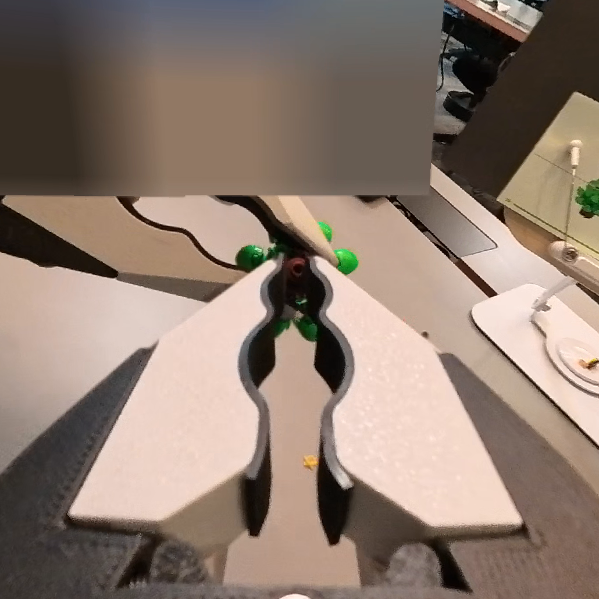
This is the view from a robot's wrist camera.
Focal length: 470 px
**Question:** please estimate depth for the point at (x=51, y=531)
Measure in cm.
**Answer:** Approx. 6 cm.

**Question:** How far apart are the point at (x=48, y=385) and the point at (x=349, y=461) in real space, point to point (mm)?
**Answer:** Approx. 311 mm.

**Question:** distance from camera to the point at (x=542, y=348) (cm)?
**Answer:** Approx. 52 cm.

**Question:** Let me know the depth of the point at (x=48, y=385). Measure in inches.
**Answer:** Approx. 13 in.

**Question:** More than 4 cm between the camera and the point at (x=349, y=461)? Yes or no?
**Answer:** Yes.

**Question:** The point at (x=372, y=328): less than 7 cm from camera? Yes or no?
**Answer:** No.

